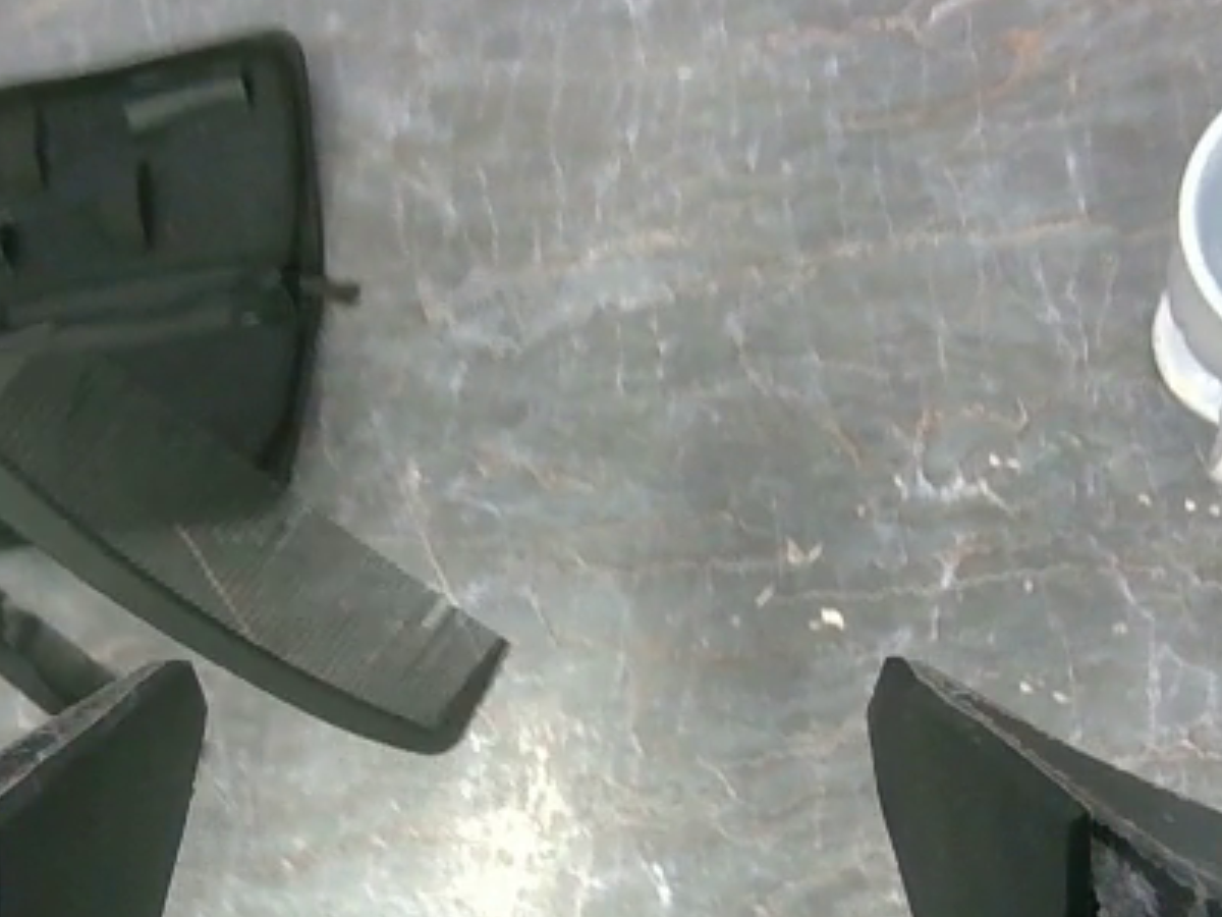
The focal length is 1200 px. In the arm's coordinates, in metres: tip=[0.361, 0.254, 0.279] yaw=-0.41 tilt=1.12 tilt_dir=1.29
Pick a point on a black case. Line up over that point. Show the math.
Black case: at (123, 212)
Going straight down, the gripper lands at: (759, 760)
Error right in the image ~ -0.247 m
Error up in the image ~ 0.227 m
Image right, in the arm's axes = (cos(yaw), sin(yaw)) = (cos(-0.41), sin(-0.41)) = (0.917, -0.399)
Image up, in the arm's axes = (-sin(yaw), cos(yaw)) = (0.399, 0.917)
Move = error right * image right + error up * image up = -0.247 * (0.917, -0.399) + 0.227 * (0.399, 0.917) = (-0.136, 0.307) m
New position = tip + move = (0.361, 0.254) + (-0.136, 0.307) = (0.225, 0.561) m
Distance to move = sqrt((-0.136)**2 + 0.307**2) = 0.336 m
Lined up before moving (within 0.02 m)? 0.336 >= 0.02, so no
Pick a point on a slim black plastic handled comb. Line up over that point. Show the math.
Slim black plastic handled comb: at (99, 472)
Going straight down, the gripper lands at: (759, 760)
Error right in the image ~ -0.093 m
Error up in the image ~ 0.046 m
Image right, in the arm's axes = (cos(yaw), sin(yaw)) = (cos(-0.41), sin(-0.41)) = (0.917, -0.399)
Image up, in the arm's axes = (-sin(yaw), cos(yaw)) = (0.399, 0.917)
Move = error right * image right + error up * image up = -0.093 * (0.917, -0.399) + 0.046 * (0.399, 0.917) = (-0.067, 0.079) m
New position = tip + move = (0.361, 0.254) + (-0.067, 0.079) = (0.294, 0.333) m
Distance to move = sqrt((-0.067)**2 + 0.079**2) = 0.104 m
Lined up before moving (within 0.02 m)? 0.104 >= 0.02, so no
